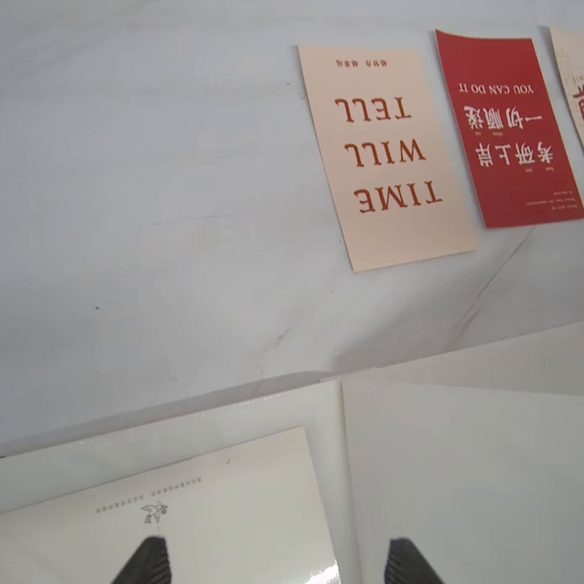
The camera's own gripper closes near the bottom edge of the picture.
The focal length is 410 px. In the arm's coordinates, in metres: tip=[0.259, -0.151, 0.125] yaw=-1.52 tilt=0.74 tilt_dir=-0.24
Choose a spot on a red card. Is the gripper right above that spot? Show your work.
Red card: at (511, 140)
Spot straight below the gripper: (234, 501)
Error right in the image ~ 0.197 m
Error up in the image ~ 0.223 m
Image right, in the arm's axes = (cos(yaw), sin(yaw)) = (cos(-1.52), sin(-1.52)) = (0.051, -0.999)
Image up, in the arm's axes = (-sin(yaw), cos(yaw)) = (0.999, 0.051)
Move = error right * image right + error up * image up = 0.197 * (0.051, -0.999) + 0.223 * (0.999, 0.051) = (0.233, -0.185) m
New position = tip + move = (0.259, -0.151) + (0.233, -0.185) = (0.492, -0.336) m
Distance to move = sqrt(0.233**2 + (-0.185)**2) = 0.298 m
Lined up (within 0.02 m)? 0.298 >= 0.02, so no
